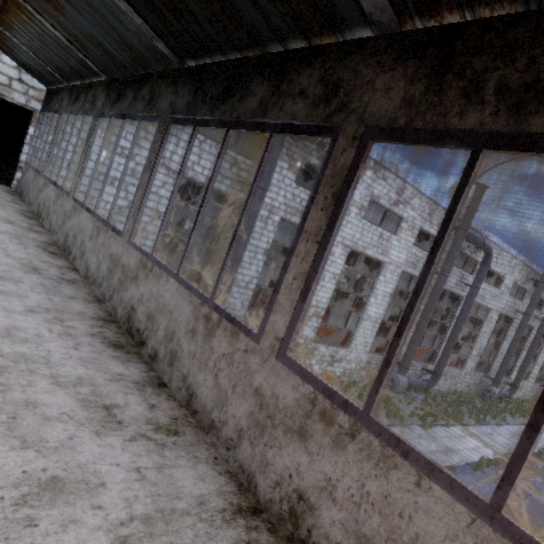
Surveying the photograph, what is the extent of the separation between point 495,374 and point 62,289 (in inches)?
1460

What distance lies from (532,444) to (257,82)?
11.0ft

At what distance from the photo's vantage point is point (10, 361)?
10.6 ft

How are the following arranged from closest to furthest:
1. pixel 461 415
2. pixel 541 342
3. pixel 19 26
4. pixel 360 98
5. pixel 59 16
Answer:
pixel 360 98 → pixel 59 16 → pixel 19 26 → pixel 461 415 → pixel 541 342

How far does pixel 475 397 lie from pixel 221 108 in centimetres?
3175

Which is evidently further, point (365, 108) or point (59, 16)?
point (59, 16)

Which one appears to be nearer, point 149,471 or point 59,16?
point 149,471

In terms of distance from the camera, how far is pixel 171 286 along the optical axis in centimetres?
409

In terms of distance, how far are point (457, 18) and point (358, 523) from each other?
260 centimetres

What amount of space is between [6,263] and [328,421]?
16.2ft

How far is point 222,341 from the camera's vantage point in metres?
3.22

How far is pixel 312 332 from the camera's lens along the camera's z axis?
68.6ft

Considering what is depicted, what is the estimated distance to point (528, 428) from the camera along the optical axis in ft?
4.89

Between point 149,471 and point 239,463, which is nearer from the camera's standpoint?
point 149,471

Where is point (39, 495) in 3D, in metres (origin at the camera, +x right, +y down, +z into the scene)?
(-1.08, 1.06, 2.06)

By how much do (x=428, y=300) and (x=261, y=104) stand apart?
2270cm

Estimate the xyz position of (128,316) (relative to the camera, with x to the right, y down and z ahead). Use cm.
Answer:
(-150, 49, 471)

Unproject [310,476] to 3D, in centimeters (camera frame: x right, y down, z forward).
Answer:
(22, 112, 224)

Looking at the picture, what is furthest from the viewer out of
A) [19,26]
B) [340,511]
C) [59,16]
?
[19,26]

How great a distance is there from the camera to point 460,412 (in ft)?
78.4

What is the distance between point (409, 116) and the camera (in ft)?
7.64

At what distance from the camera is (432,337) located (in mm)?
52457

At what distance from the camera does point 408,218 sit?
22.4m
